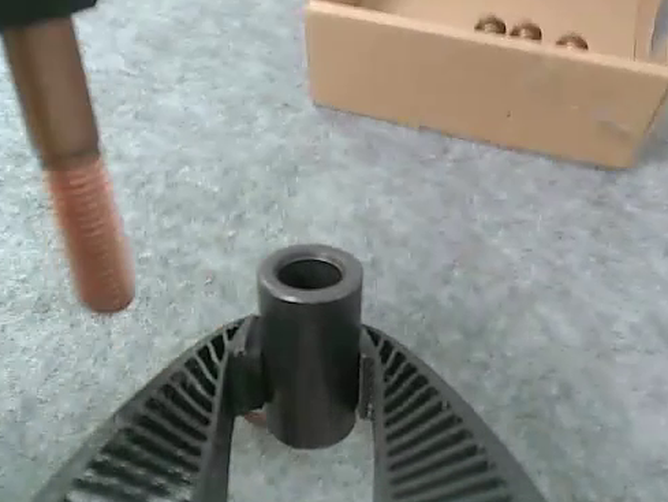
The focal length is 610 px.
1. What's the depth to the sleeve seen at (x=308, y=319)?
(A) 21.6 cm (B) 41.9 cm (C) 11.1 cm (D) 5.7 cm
(C)
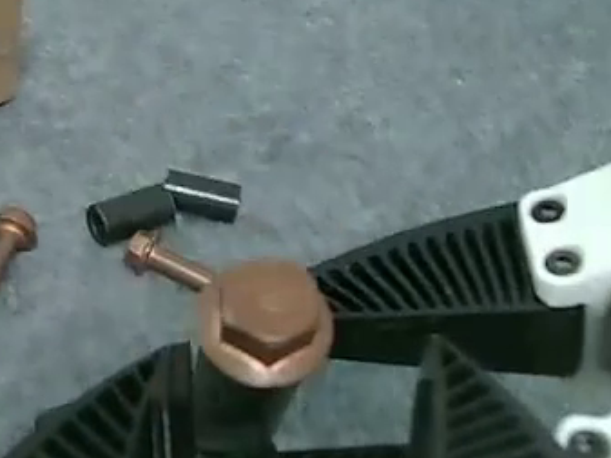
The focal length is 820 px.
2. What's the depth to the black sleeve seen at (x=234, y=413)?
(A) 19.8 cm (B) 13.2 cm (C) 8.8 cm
(B)
